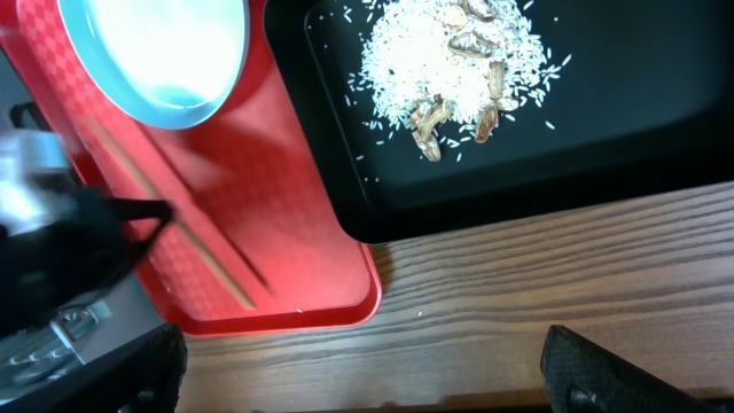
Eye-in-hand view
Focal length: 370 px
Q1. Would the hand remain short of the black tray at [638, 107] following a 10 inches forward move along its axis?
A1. Nope

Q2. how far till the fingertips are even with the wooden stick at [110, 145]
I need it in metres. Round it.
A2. 0.30 metres

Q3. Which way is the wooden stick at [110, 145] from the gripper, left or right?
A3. Left

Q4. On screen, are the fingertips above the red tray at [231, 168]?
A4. Nope

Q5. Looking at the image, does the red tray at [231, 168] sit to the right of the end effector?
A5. Nope

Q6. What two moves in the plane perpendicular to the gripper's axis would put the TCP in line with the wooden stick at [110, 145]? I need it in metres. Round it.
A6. Left 0.27 metres, then down 0.03 metres

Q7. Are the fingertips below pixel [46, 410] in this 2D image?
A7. Nope

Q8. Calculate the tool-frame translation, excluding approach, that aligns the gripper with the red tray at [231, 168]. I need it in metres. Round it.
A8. Left 0.12 metres, then down 0.04 metres

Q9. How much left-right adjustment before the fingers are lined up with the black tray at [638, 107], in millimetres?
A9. Right 168 millimetres

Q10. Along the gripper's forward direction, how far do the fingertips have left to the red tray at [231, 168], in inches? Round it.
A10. 10 inches

